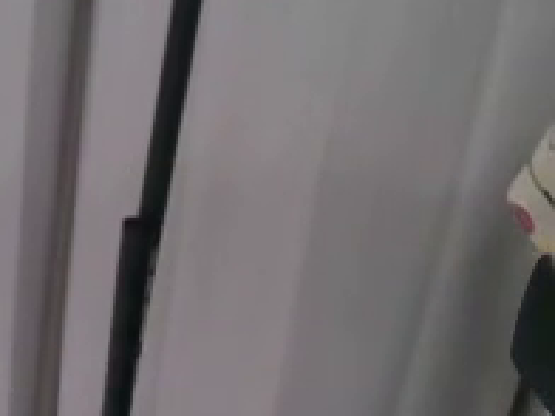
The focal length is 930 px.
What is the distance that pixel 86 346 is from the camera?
108.1 centimetres

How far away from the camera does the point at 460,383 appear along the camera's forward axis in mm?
1087

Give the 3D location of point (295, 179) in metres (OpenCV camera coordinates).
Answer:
(0.016, -0.028, 1.005)

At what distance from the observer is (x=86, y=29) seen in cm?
99.2

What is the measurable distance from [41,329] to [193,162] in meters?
0.29

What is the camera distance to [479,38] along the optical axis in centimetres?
98.7

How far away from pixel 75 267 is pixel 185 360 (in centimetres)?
16.9

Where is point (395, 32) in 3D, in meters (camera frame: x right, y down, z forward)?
(0.111, -0.171, 0.975)

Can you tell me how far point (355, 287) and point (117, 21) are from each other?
38.3 centimetres

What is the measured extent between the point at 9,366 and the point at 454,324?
525 mm

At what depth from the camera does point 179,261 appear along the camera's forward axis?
1037 millimetres

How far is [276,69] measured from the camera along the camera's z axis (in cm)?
97.8

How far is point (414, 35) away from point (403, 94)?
0.06 metres

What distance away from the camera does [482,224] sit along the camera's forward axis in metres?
1.04

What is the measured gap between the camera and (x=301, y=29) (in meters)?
0.97

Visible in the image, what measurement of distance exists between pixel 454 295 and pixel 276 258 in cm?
19.9

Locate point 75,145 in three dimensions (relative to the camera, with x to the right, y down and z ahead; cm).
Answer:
(-22.8, -7.1, 103.1)

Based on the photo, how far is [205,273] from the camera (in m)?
1.03
